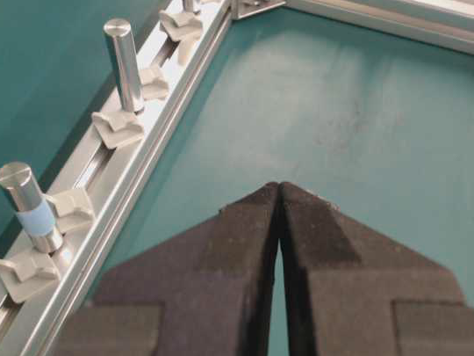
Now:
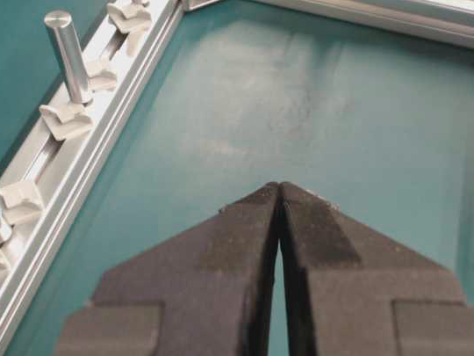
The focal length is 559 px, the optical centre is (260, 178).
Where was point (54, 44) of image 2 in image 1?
[111, 51]
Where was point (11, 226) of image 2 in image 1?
[62, 234]
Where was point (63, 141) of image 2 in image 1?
[114, 149]
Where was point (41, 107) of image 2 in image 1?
[93, 114]
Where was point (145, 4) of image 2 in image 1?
[196, 12]
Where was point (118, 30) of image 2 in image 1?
[169, 37]
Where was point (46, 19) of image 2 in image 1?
[106, 27]
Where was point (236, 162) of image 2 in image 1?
[284, 175]
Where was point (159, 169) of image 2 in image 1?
[206, 179]
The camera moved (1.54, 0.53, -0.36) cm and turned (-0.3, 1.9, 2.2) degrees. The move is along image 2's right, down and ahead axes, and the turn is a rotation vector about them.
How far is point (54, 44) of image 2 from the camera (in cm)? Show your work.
In image 1: (111, 51)
Lens distortion: small
Corrected for the turn = (111, 51) rotated by (0.3, -1.9, -2.2) degrees = (86, 53)
Disparity in x = 86 − 54 = 32 px
Pixels from centre = 86 − 260 = -174 px
Depth = (focal length × move right − pixels from centre × move ahead) ÷ disparity = (559 × 1.54 − (-174) × (-0.36)) ÷ 32 = (860.86 − 62.64) ÷ 32 = 798.22 ÷ 32 = 24.9 cm
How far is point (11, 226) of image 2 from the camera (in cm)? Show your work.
In image 1: (62, 234)
Lens distortion: small
Corrected for the turn = (62, 234) rotated by (0.3, -1.9, -2.2) degrees = (43, 240)
Disparity in x = 43 − 11 = 32 px
Pixels from centre = 43 − 260 = -217 px
Depth = (focal length × move right − pixels from centre × move ahead) ÷ disparity = (559 × 1.54 − (-217) × (-0.36)) ÷ 32 = (860.86 − 78.12) ÷ 32 = 782.74 ÷ 32 = 24.5 cm
